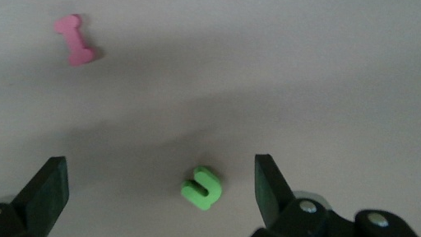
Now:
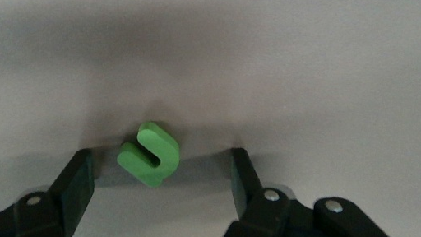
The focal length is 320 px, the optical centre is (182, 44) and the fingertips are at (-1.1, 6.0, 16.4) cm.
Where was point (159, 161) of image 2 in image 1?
[208, 192]
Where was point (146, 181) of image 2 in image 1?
[200, 206]
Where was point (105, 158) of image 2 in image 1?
[171, 191]
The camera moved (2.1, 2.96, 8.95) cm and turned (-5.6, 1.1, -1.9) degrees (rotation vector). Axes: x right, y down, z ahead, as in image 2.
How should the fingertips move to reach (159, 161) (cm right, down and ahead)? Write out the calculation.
Same point in image 1: (208, 192)
Lens distortion: small
With the camera's turn undone = (208, 192) rotated by (5.6, -1.1, 1.9) degrees = (197, 156)
Disparity in x = 197 − 159 = 38 px
Pixels from centre = 197 − 182 = 15 px
Depth = (focal length × move right − pixels from centre × move ahead) ÷ disparity = (320 × 2.1 − 15 × 8.95) ÷ 38 = (672 − 134.25) ÷ 38 = 537.75 ÷ 38 = 14.2 cm
Right of the camera = (x − centre x) × depth ÷ focal length = (159 − 182) × 14.2 ÷ 320 = -1.0 cm
Down from the camera = (y − centre y) × depth ÷ focal length = (161 − 44) × 14.2 ÷ 320 = 5.2 cm
From the fingertips = (right, down, depth) − fingertips = (-1.0, 5.2, 14.2) − (-1.1, 6.0, 16.4) = (0.1, -0.8, -2.2) cm
If I closed now, would that point be between the fingertips? maybe
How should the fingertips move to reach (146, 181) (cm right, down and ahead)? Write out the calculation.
Same point in image 1: (200, 206)
Lens distortion: small
With the camera's turn undone = (200, 206) rotated by (5.6, -1.1, 1.9) degrees = (189, 169)
Disparity in x = 189 − 146 = 43 px
Pixels from centre = 189 − 182 = 7 px
Depth = (focal length × move right − pixels from centre × move ahead) ÷ disparity = (320 × 2.1 − 7 × 8.95) ÷ 43 = (672 − 62.65) ÷ 43 = 609.35 ÷ 43 = 14.2 cm
Right of the camera = (x − centre x) × depth ÷ focal length = (146 − 182) × 14.2 ÷ 320 = -1.6 cm
Down from the camera = (y − centre y) × depth ÷ focal length = (181 − 44) × 14.2 ÷ 320 = 6.1 cm
From the fingertips = (right, down, depth) − fingertips = (-1.6, 6.1, 14.2) − (-1.1, 6.0, 16.4) = (-0.5, 0.1, -2.2) cm
If I closed now, would that point be between the fingertips? yes
